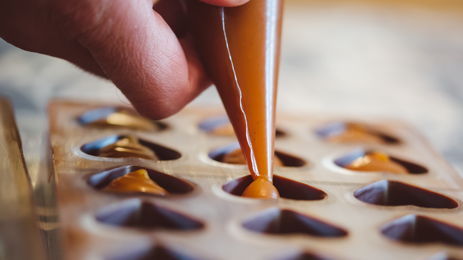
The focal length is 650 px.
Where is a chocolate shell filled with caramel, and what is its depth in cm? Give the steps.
Location: (118, 119)
Opposite edges: (79, 116), (165, 125)
Span in pixels = sqrt((165 - 79)^2 + (125 - 116)^2) = 86 px
Physical span: about 3.2 cm
Depth = focal length * physical span / span in pixels = 650 * 3.2 / 86 = 24.2 cm
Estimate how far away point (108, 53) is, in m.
0.190
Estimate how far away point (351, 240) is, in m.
0.174
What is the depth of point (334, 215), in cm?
18.4
